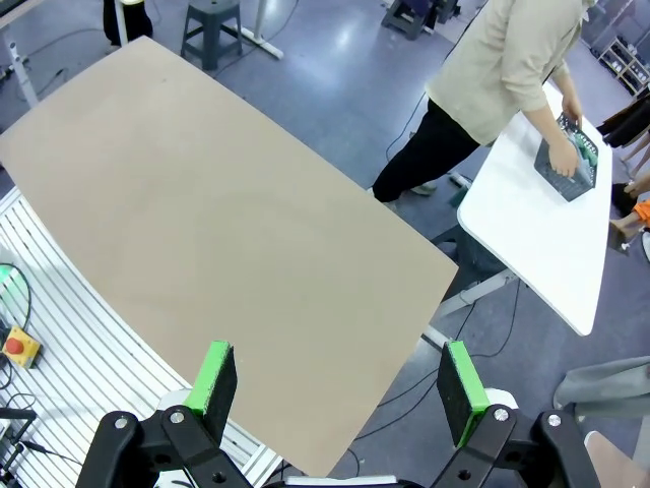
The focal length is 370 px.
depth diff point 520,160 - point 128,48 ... 0.22 m
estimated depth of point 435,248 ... 0.89 m
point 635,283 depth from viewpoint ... 2.41 m
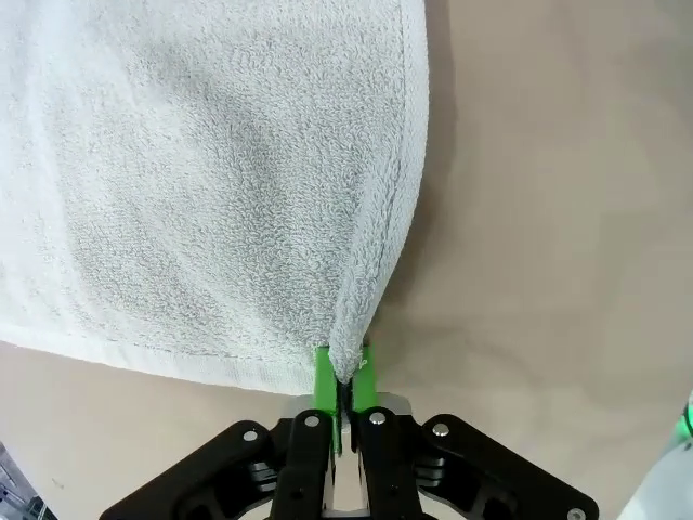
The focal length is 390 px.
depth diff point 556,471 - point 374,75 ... 0.05 m
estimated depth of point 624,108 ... 0.10 m
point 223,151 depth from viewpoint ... 0.13 m
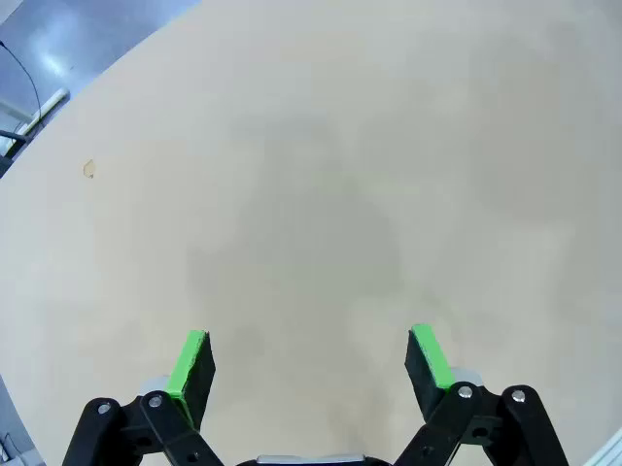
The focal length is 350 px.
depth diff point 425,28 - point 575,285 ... 0.04 m
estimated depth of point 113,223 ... 0.28 m
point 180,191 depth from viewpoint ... 0.28 m
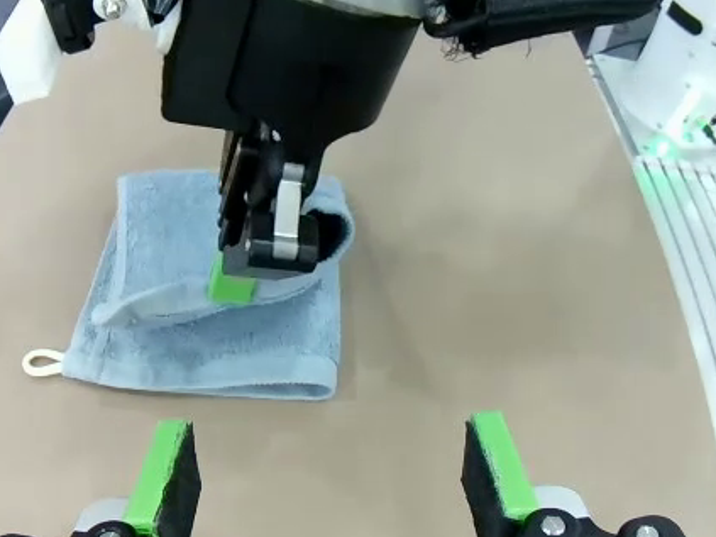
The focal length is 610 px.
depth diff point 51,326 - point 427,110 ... -0.17 m
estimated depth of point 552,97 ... 0.59 m
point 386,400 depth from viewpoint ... 0.38 m
